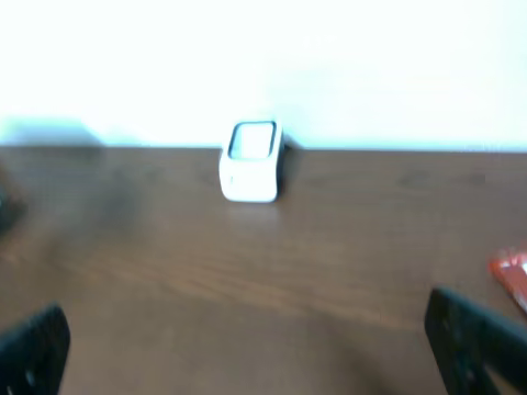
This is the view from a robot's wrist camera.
How much further along its pointing direction must the tool tip go to reach the level of the orange plastic packet? Measure in m.
Answer: 0.238 metres.
Please report the left/right offset of the orange plastic packet from the gripper. Measure in m.
Answer: Right by 0.294 metres.
